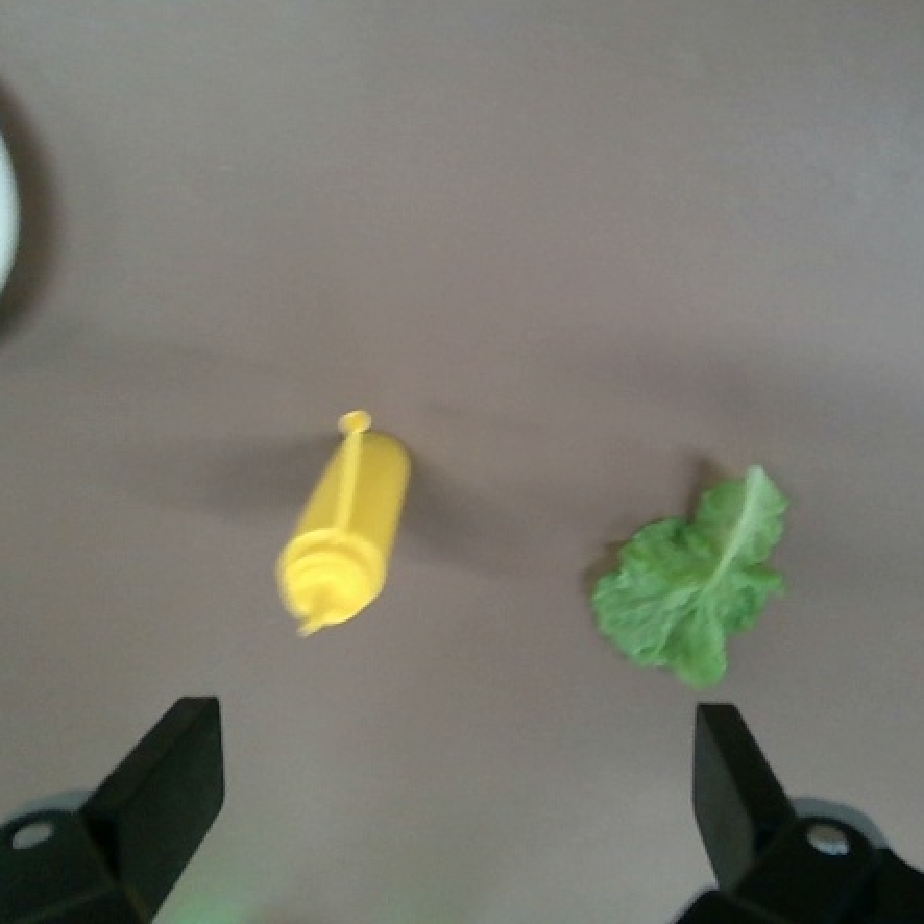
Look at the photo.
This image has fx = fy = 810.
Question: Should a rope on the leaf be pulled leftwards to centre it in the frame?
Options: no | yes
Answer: yes

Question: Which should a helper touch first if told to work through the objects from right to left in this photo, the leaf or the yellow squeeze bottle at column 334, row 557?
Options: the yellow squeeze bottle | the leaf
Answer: the leaf

